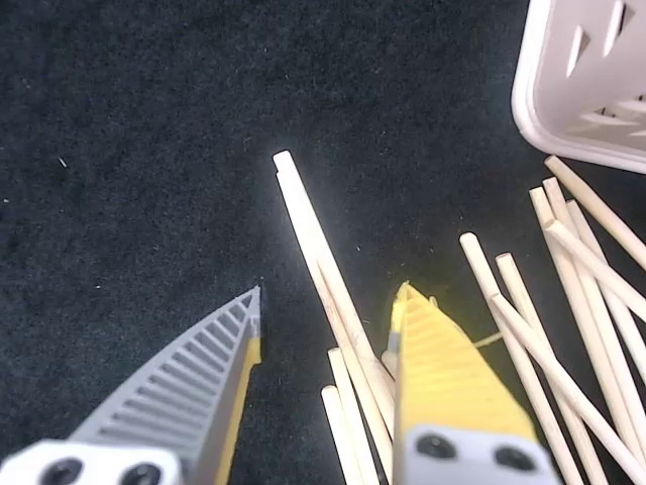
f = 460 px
<question>Please determine whether the point at (64, 303) is closer to the camera than the point at (614, 73). (Y/N)</question>
<answer>N</answer>
<question>How far do you reckon the point at (419, 169) is from the point at (390, 171)?</question>
<answer>0.010m</answer>
<question>What is the distance between the point at (368, 243) and the point at (561, 468), measured point to point?</question>
<answer>0.107m</answer>
<question>Distance, the point at (64, 303) to the point at (245, 430)?</question>
<answer>0.077m</answer>
<question>Estimate how far from the lens the point at (419, 169) is.</question>
<answer>0.163m</answer>
<question>I need to know: is the point at (390, 171) over 0.07m from the camera? (Y/N)</question>
<answer>Y</answer>
<question>So is the point at (368, 243) further from the camera than 0.4m, would you say? (Y/N)</question>
<answer>N</answer>
